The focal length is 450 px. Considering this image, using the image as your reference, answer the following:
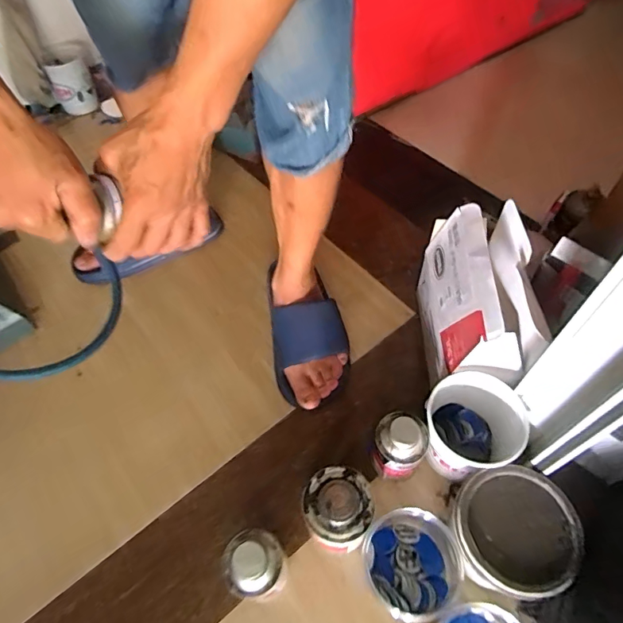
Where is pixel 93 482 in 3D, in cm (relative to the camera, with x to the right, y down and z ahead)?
(-31.3, 24.6, 64.7)

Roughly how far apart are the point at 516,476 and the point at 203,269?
24.15 inches

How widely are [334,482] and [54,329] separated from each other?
0.587m

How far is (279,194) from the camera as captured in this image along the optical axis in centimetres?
57.3

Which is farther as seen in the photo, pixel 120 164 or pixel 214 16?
pixel 120 164

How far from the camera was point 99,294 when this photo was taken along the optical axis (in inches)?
34.19

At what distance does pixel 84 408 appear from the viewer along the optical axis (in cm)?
70.5

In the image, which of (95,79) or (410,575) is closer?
(410,575)

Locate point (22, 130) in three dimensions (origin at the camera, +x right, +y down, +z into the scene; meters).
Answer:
(-0.230, -0.144, 0.358)

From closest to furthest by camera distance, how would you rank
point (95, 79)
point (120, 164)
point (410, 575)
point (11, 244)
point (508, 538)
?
point (120, 164), point (508, 538), point (410, 575), point (11, 244), point (95, 79)

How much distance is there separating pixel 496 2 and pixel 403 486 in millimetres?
1075

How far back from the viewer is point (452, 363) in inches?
22.26

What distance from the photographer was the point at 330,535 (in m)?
0.501

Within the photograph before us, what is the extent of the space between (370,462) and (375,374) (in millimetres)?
139

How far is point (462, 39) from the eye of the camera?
1.079m

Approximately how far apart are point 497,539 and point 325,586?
0.220 metres

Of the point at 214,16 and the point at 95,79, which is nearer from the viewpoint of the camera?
the point at 214,16

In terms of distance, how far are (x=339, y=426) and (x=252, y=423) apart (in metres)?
0.132

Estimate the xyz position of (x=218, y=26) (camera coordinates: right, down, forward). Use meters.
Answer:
(-0.069, -0.212, 0.335)

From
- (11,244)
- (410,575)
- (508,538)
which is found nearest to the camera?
(508,538)

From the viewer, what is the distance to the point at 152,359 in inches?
29.56

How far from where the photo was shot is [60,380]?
733 millimetres

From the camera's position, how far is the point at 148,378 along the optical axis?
2.394 feet
